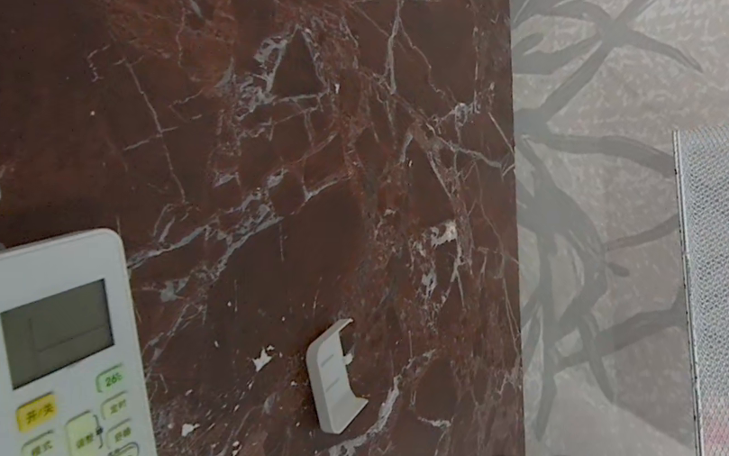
The spot at (582, 135) is how far from the spot at (462, 300), in centimetres?
Answer: 28 centimeters
What is the true 3D distance from the spot at (48, 141) to the spot at (322, 143), in centimetres?
Answer: 16 centimeters
the depth at the spot at (619, 320), in centimetres?
Answer: 69 centimeters
Does the spot at (559, 332) or the spot at (48, 141) sit farther from the camera?
Answer: the spot at (559, 332)
Report the depth value at the spot at (462, 300). (in centimetres)
Answer: 57 centimeters
Say the depth of the spot at (582, 135). (in centimetres)
Answer: 71 centimeters
Does the spot at (24, 244) sit beyond the 10 centimeters mark from the camera?
Answer: yes
